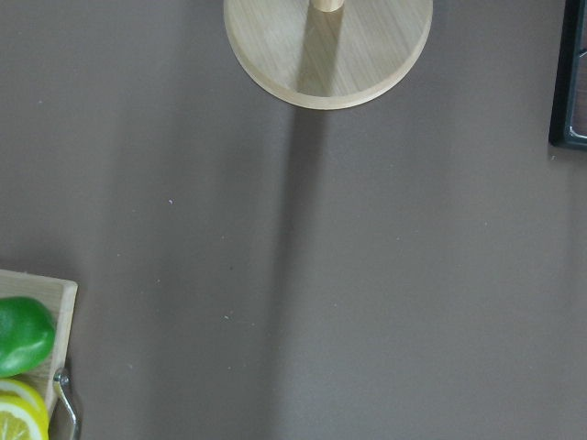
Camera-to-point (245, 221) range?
30.6 centimetres
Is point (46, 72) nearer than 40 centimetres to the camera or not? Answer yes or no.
Yes
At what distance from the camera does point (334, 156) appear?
30.6 centimetres
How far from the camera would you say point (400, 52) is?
30.0 centimetres
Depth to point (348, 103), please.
30.4 centimetres
